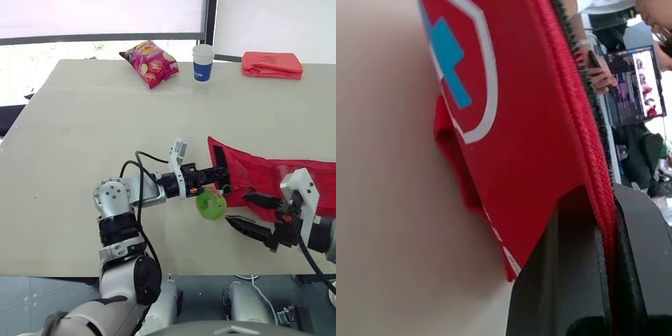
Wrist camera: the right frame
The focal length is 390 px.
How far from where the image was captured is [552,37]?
2.73 inches

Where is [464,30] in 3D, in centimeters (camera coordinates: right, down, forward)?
(-1.0, -3.6, 10.5)

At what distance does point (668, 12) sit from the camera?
91.9 centimetres

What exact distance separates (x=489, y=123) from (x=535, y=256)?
0.059m

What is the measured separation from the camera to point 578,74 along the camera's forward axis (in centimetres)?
7.1

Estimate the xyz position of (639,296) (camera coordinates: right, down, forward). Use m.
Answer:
(0.021, 0.020, 0.059)

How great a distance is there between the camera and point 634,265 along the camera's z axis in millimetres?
62

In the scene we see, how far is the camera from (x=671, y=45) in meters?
0.963

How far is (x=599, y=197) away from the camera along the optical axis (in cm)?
7.0

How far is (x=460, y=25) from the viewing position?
10.6 centimetres

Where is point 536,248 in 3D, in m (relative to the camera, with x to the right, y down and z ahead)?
(0.006, 0.014, 0.067)

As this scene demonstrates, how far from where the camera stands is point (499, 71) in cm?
9.6

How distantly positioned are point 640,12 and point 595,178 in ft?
3.392

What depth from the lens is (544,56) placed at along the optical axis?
0.235 ft

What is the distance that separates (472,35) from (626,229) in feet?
0.212
